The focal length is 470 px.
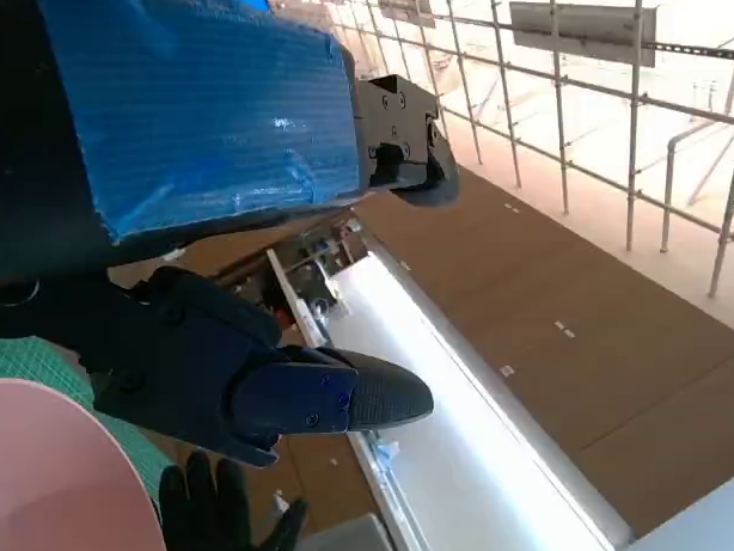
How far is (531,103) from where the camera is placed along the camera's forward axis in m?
3.40

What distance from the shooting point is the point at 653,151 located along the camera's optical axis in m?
2.66

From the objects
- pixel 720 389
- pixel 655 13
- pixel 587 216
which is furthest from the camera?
pixel 587 216

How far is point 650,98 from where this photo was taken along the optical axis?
8.272ft

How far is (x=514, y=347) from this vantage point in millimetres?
2134

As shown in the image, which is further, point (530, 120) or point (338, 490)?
point (530, 120)

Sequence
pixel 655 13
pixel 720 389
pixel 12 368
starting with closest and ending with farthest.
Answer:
pixel 12 368 < pixel 720 389 < pixel 655 13

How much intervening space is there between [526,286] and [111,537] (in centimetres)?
229.9

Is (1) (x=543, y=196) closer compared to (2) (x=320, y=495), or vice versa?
(2) (x=320, y=495)

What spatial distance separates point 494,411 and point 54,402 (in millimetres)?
1939

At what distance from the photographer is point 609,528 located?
1476mm

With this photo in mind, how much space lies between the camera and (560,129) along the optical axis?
319.3cm

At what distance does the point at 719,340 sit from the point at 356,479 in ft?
4.97

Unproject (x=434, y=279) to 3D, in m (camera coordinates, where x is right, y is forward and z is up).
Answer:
(0.389, 2.707, -0.021)

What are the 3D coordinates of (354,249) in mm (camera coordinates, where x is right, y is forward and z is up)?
(-100, 3759, 209)

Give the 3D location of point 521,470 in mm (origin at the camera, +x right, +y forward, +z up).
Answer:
(619, 1853, -779)

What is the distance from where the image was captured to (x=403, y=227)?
3222 mm

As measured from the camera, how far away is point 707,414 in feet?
5.28

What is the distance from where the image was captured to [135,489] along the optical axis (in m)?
0.33

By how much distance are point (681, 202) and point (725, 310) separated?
66.3 cm

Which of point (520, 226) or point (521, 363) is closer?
point (521, 363)

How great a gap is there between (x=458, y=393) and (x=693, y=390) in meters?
0.95

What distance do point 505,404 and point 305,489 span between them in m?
0.89
